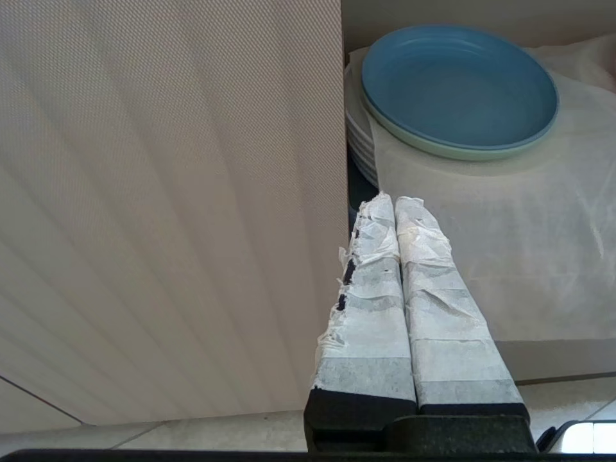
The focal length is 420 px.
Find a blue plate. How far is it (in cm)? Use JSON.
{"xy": [457, 90], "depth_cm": 42.6}
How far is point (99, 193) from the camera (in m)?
0.272
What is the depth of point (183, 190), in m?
0.277
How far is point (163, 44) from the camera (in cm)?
20.4
